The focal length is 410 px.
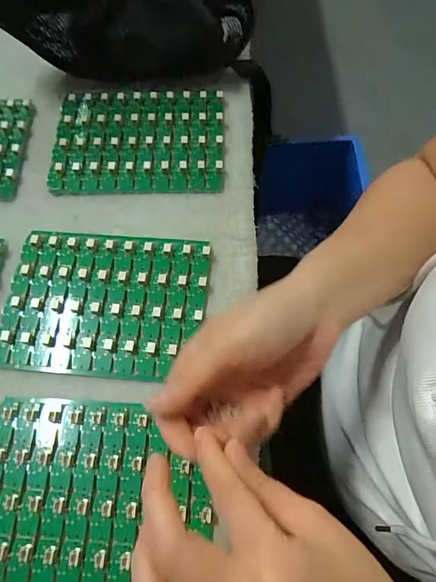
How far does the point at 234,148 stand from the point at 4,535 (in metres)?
0.374

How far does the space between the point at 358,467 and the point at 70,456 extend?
0.260 m

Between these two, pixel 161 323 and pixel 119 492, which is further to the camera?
pixel 161 323

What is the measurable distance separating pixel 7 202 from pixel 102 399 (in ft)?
0.711

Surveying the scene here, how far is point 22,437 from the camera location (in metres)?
0.297

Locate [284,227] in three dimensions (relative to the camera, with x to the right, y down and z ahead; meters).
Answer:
(0.102, -0.096, 0.642)

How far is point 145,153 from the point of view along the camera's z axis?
411 millimetres

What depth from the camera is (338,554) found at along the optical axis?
0.189m

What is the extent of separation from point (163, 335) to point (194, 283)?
5.2 cm

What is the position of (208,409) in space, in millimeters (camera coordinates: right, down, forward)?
(-6, 77, 262)

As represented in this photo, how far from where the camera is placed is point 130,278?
1.156 feet

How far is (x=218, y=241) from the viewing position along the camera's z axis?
37.3cm

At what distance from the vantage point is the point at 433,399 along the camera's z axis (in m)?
0.248

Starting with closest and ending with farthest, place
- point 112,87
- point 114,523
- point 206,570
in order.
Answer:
point 206,570 → point 114,523 → point 112,87

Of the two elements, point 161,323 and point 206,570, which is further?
point 161,323

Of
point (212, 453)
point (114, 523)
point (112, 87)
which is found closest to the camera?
point (212, 453)

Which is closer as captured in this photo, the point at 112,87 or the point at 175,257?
the point at 175,257

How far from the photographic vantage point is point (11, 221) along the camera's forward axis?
1.261ft

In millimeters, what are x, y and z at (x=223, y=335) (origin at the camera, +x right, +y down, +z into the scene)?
(3, 26, 237)

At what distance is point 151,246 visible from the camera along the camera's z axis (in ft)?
1.178

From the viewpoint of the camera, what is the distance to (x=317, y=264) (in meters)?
0.281

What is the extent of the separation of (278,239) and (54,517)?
490 mm

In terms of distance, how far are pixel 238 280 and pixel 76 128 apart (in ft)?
0.762
